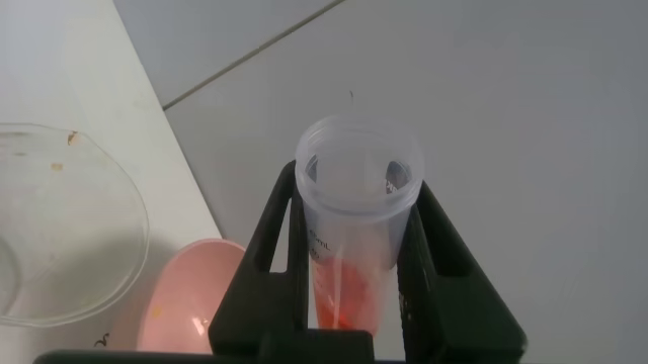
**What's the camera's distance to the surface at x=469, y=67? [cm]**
Roughly 26.9 cm

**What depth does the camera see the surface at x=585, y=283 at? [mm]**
Roughly 275 mm

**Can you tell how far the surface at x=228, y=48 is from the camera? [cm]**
Roughly 32.3 cm

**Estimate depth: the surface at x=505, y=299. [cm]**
Roughly 29.6 cm

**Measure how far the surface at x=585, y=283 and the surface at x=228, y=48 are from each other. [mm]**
Roughly 387 mm

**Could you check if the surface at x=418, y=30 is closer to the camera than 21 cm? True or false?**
False

